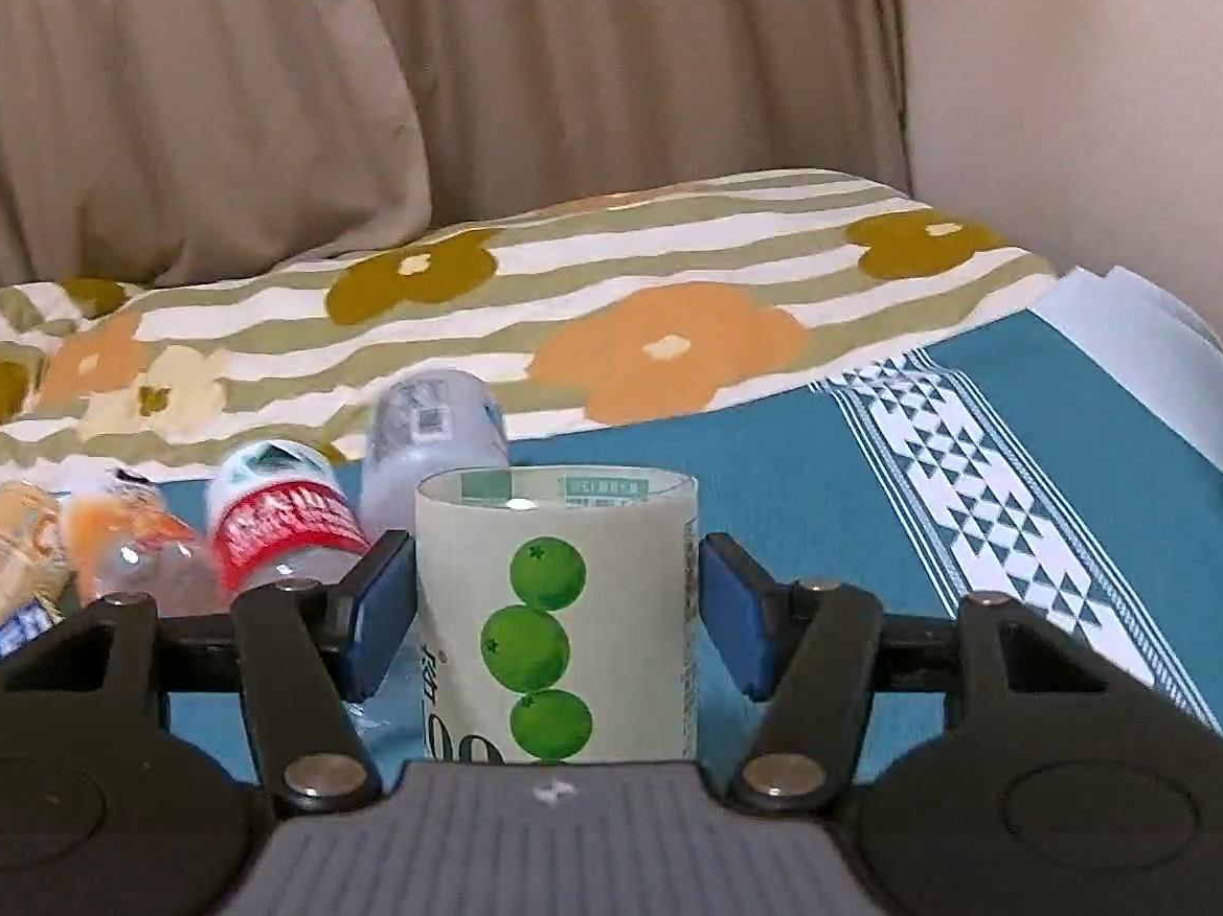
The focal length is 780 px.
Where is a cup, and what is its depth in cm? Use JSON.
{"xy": [553, 577], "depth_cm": 11.7}
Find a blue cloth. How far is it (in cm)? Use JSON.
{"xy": [990, 459], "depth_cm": 29.2}
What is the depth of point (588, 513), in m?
0.118
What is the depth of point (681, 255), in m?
1.017
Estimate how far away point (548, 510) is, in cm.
11.8
